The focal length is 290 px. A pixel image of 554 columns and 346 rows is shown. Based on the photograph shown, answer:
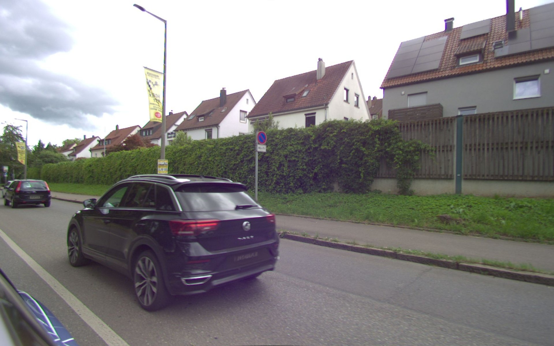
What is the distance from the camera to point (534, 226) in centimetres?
658

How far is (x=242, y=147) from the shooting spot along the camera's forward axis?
615 inches

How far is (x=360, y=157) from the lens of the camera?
11.7 meters

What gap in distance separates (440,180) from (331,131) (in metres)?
4.44

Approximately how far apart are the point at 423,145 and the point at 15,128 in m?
85.2

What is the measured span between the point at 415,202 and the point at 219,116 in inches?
1215

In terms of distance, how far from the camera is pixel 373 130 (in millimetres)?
10953

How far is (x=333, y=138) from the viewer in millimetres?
11857

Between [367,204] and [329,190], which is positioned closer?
[367,204]

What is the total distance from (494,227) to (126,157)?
26.1 meters

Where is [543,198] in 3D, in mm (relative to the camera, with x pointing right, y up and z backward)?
(7615, -717, -8086)

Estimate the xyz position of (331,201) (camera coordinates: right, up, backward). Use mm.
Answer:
(2497, -1224, -12166)

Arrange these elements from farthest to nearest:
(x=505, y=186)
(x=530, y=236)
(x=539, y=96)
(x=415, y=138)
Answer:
(x=539, y=96), (x=415, y=138), (x=505, y=186), (x=530, y=236)

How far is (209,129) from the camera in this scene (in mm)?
36243

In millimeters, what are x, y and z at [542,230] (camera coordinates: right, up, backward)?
(5920, -1250, -6320)

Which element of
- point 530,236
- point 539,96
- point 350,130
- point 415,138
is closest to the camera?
point 530,236

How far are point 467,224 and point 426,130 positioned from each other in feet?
12.9

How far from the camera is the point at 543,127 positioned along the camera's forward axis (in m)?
8.12

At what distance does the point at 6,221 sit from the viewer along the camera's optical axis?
34.0 feet

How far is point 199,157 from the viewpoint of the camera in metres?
18.1

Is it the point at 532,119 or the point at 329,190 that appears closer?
the point at 532,119

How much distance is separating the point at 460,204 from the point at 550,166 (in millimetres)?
2475

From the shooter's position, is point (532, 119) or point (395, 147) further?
point (395, 147)
